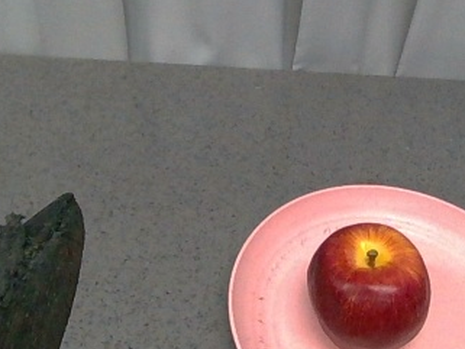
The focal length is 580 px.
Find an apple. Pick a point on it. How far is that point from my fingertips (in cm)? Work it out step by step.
Where the fingertips would meet: at (322, 212), depth ≈ 10.2 cm
Apple: at (370, 290), depth ≈ 34.5 cm
Forward = object depth − fingertip depth = 34.5 − 10.2 = 24.3 cm
Right of the fingertips ≈ 5.3 cm
Down from the fingertips ≈ 9.1 cm
Total distance = √(forward² + right² + down²) = √(24.3² + 5.3² + 9.1²) = 26.5 cm
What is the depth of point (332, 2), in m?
0.660
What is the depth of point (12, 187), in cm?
51.2
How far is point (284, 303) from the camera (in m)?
0.411
